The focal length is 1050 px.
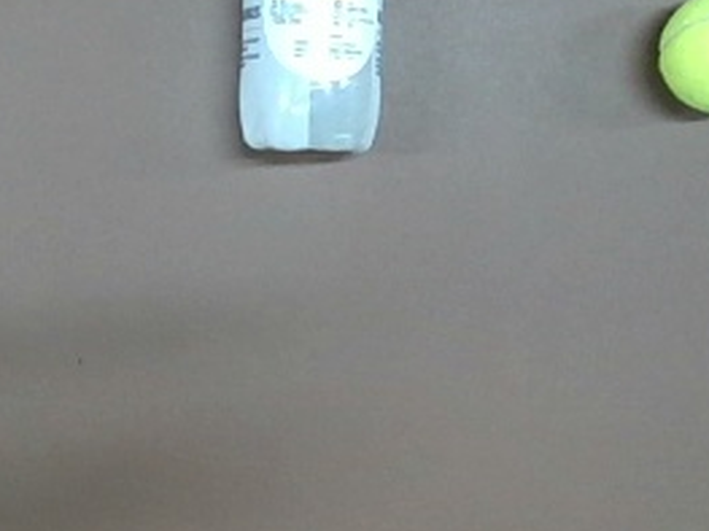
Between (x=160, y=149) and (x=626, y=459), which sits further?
(x=626, y=459)

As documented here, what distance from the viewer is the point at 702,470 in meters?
0.66

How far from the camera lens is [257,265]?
24.17 inches

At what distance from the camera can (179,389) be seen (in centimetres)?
61.7

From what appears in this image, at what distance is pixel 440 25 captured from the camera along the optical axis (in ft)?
2.00

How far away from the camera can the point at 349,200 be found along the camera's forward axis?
61.5 centimetres

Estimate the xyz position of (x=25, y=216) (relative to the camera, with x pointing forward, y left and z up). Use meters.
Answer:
(0.596, 0.193, 0.028)

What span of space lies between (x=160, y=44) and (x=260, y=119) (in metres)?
0.09

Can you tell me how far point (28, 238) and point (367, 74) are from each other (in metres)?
0.22

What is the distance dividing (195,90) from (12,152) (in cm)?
11.2

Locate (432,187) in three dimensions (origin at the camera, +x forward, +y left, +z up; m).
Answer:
(0.619, -0.044, 0.045)

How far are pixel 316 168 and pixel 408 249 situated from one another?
0.235 feet

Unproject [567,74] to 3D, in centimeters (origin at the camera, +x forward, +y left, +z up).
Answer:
(61.9, -12.0, 10.9)

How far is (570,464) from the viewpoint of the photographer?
25.45 inches

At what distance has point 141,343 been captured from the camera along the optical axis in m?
0.61

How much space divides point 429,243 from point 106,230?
190 millimetres

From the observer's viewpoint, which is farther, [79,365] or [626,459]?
[626,459]

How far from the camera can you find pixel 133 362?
2.011 ft

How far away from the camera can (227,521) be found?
630 millimetres

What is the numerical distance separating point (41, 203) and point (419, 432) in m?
0.26
